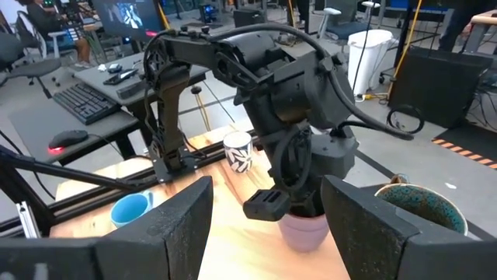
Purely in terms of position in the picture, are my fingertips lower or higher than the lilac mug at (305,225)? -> higher
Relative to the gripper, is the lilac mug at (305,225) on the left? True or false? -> false
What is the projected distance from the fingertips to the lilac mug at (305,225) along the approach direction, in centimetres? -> 18.7
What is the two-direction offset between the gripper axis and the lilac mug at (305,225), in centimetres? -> 7.1 right; 17.4 down
